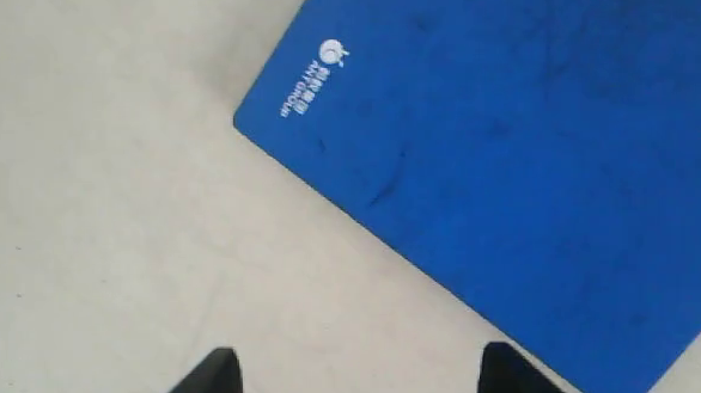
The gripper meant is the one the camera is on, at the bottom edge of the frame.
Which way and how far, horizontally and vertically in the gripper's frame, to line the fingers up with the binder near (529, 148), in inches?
Right: 2.5 in; up: 1.0 in.
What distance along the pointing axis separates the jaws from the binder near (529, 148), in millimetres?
109 mm.
